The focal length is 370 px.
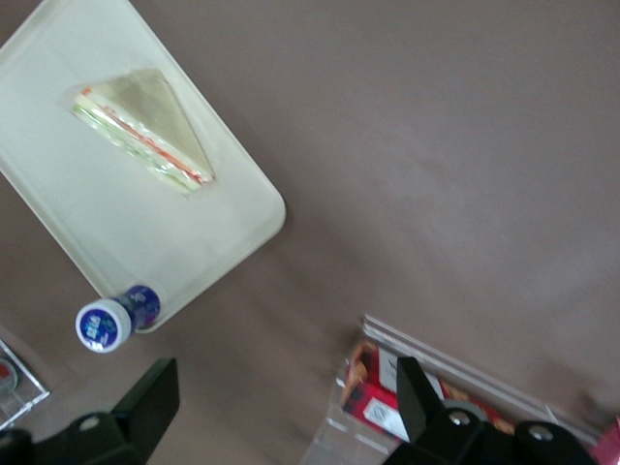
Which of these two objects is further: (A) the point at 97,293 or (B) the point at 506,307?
(A) the point at 97,293

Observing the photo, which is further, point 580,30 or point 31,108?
point 31,108

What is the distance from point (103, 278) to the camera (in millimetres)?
481

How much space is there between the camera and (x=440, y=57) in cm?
39.3

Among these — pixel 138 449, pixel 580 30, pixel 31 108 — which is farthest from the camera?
pixel 31 108

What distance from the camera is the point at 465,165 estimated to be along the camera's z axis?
404 mm

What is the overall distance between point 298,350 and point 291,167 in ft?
0.730

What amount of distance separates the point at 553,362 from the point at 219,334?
39.6 centimetres

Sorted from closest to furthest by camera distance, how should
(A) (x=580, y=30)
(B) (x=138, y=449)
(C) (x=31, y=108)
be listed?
(B) (x=138, y=449)
(A) (x=580, y=30)
(C) (x=31, y=108)

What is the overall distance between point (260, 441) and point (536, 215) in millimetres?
434

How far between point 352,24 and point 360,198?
0.615 feet

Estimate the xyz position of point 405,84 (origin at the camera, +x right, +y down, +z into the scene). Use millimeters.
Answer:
(98, -160, 402)

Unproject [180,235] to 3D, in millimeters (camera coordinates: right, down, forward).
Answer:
(-164, 3, 458)

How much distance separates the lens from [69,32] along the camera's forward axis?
443mm

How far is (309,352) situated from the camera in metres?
0.458

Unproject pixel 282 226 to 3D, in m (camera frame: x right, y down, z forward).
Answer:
(-0.037, -0.008, 0.440)

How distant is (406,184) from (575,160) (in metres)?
0.176

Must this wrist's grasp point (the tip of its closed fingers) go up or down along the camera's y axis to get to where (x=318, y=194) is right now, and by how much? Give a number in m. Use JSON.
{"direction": "up", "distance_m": 0.098}

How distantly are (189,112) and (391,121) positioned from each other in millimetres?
235

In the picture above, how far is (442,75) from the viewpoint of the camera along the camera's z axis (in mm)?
395

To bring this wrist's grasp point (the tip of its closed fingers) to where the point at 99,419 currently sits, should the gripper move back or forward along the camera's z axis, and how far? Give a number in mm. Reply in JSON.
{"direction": "back", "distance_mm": 58}

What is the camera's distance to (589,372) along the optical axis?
16.38 inches

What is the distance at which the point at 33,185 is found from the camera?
0.477 m

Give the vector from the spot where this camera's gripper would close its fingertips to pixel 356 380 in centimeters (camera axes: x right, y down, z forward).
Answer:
(4.9, 8.2, 18.6)

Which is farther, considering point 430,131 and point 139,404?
point 430,131

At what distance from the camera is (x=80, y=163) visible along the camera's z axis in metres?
0.464

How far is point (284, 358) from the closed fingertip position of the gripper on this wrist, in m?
0.327
